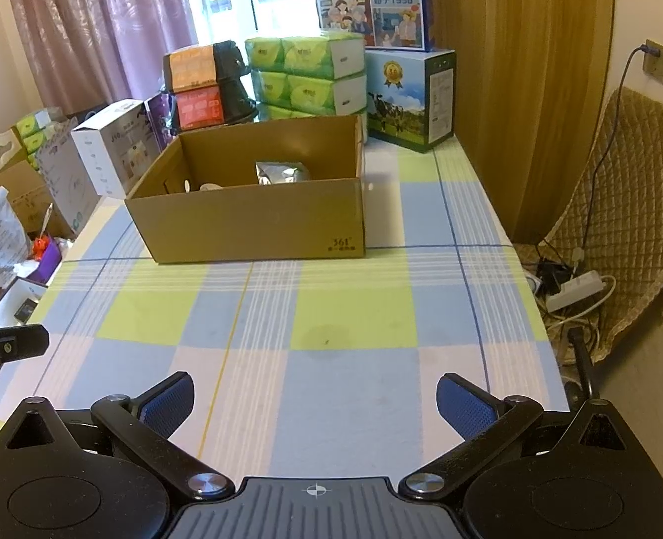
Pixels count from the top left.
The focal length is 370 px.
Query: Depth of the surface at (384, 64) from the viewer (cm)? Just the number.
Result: 65.4
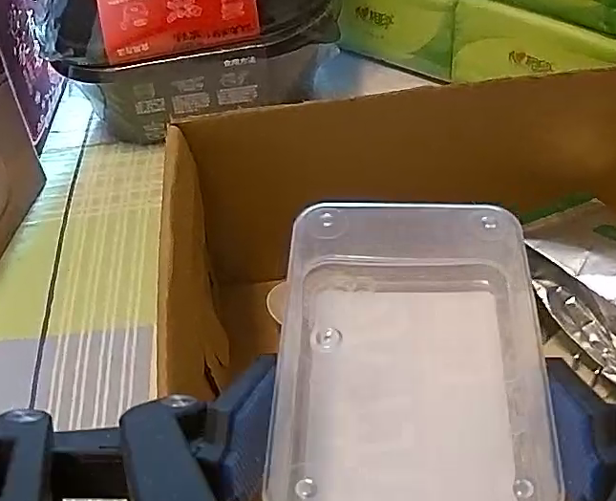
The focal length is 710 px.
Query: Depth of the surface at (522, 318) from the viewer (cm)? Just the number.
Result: 13.6
